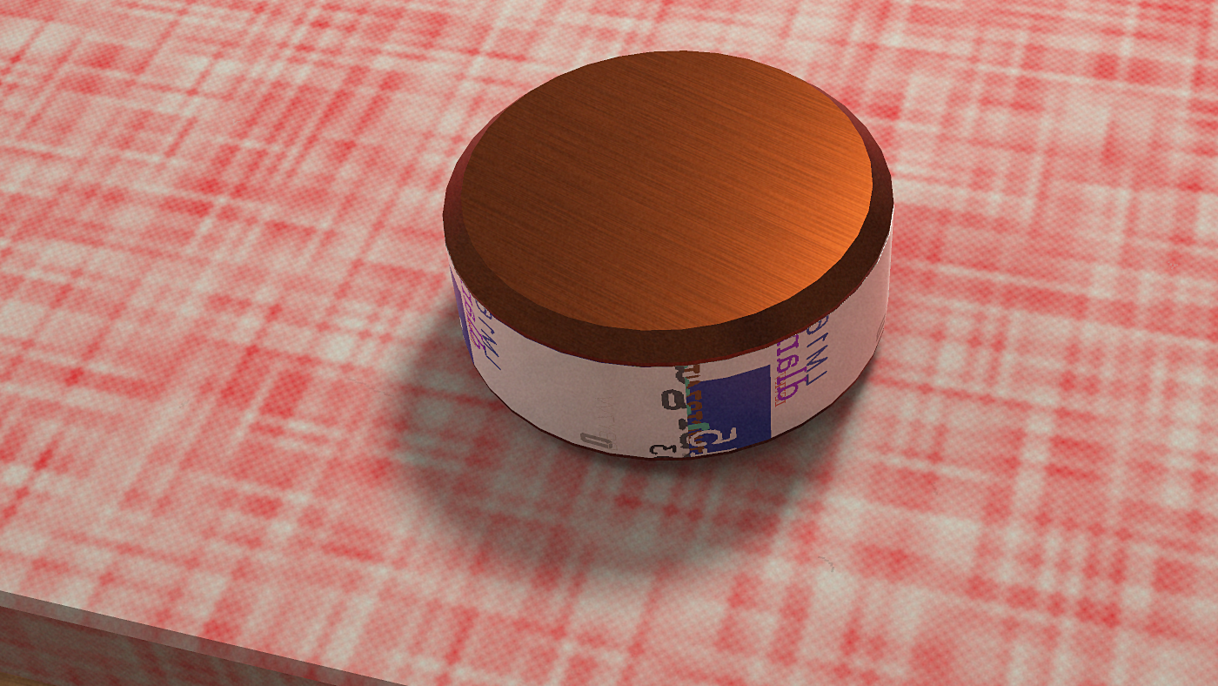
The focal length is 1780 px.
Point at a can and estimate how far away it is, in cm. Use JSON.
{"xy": [671, 254], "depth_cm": 32.0}
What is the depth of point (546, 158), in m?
0.340
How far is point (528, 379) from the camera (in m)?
0.325
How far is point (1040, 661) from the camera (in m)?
0.298
